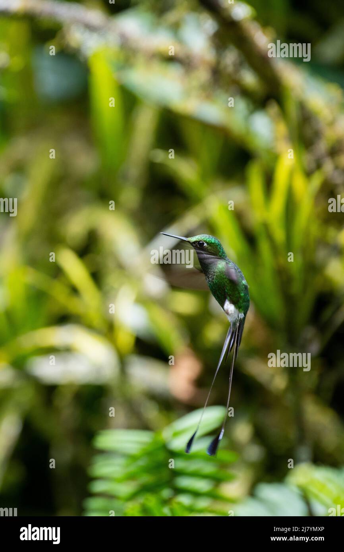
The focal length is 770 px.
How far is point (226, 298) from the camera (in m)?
0.36
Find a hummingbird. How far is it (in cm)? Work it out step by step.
Position in the image: (229, 303)
Endpoints: (215, 454), (216, 238)
Apparent span = sqrt((216 - 215)^2 + (454 - 238)^2) = 216 px
Physical span: about 9.8 cm
Distance from the camera = focal length * physical span / apparent span = 770 * 9.8 / 216 = 34.9 cm
